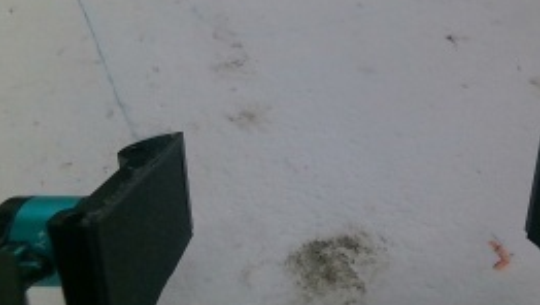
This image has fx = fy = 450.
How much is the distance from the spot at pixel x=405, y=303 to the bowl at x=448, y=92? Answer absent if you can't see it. absent
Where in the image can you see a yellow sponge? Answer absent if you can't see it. absent
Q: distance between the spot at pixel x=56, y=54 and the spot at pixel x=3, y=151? 64 millimeters
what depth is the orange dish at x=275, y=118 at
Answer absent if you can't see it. absent
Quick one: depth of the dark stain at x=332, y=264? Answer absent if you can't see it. 138 millimeters
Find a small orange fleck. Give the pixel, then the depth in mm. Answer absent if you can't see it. x=499, y=254, 140 millimeters
